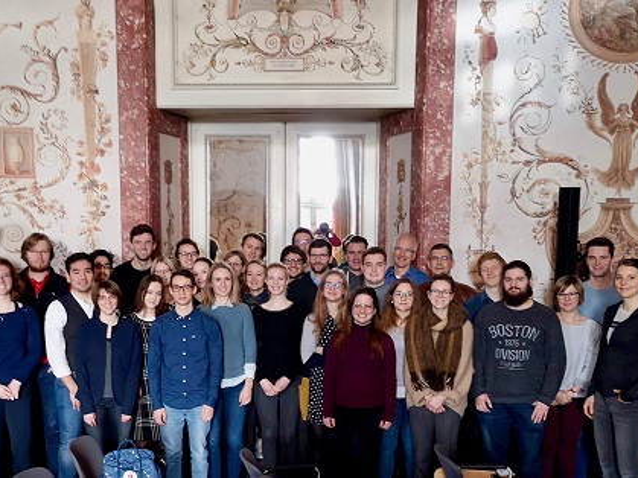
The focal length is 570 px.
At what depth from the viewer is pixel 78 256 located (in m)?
3.58

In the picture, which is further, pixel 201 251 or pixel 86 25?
pixel 201 251

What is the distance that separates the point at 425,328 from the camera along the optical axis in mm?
3517

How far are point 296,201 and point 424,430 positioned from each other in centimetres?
277

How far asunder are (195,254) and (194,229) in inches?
52.8

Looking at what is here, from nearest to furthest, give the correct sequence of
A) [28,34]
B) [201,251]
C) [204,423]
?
[204,423] < [28,34] < [201,251]

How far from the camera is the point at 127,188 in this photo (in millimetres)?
4683

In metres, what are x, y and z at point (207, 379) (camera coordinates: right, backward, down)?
(-0.69, -3.49, 0.88)

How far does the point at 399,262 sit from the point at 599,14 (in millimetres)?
2558

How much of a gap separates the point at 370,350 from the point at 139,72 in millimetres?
2977

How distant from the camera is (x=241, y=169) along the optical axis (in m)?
5.62

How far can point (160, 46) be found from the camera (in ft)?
15.5

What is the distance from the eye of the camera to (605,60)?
4.68 m

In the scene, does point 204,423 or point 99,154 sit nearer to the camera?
point 204,423

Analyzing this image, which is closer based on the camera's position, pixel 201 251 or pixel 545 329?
pixel 545 329

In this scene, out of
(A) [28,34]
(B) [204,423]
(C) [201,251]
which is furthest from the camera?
(C) [201,251]

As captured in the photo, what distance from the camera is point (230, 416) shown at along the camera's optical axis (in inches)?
144

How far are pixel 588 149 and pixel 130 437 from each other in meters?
4.11

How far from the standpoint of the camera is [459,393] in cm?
354

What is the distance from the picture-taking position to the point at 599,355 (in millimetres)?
3659

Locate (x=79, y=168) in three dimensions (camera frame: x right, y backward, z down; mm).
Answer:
(-1994, -4613, -590)

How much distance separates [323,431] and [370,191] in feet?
8.82

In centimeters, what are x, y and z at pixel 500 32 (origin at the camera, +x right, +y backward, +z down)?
(145, -467, -166)
